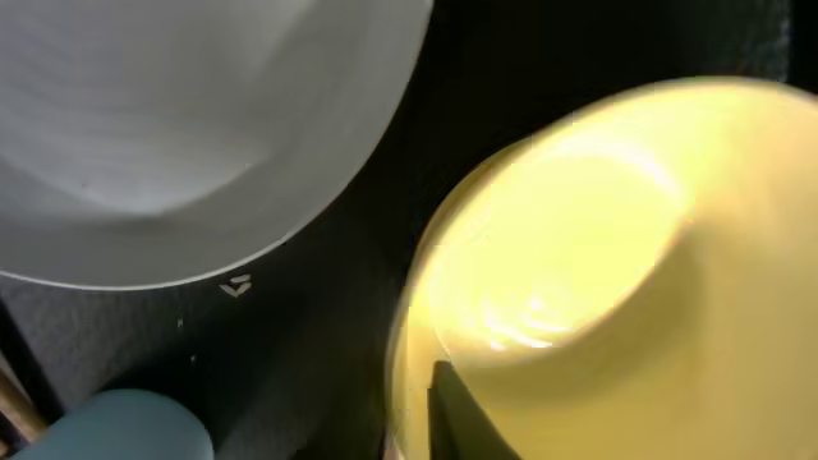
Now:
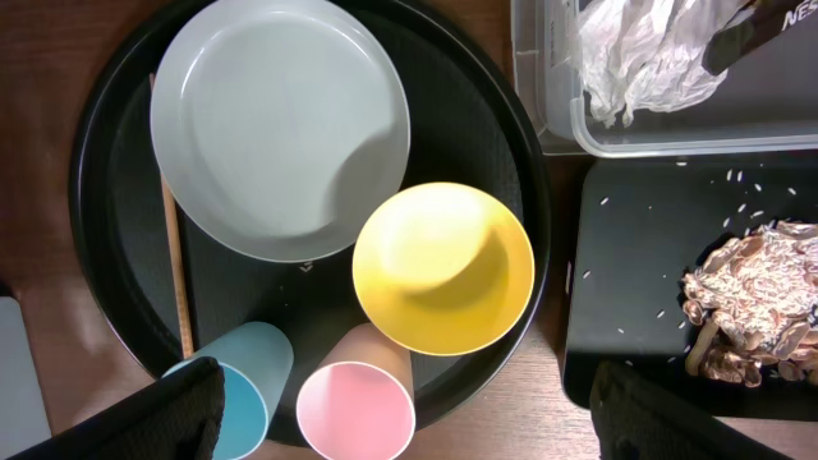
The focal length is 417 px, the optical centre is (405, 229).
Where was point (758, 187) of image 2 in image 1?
out of view
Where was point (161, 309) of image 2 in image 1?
out of view
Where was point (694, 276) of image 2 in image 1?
out of view
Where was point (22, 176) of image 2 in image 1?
out of view
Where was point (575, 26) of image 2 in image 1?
out of view
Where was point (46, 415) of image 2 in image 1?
out of view
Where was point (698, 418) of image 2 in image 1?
on the gripper
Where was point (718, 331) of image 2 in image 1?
out of view
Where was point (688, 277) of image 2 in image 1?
out of view
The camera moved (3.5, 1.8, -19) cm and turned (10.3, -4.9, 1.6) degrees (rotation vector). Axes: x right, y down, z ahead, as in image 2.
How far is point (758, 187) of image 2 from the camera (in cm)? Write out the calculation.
Same point in image 1: out of view, so can't triangulate
Depth by eye ≈ 29.3 cm
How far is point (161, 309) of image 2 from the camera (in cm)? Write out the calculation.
Same point in image 1: out of view, so can't triangulate
Depth by eye ≈ 35.2 cm
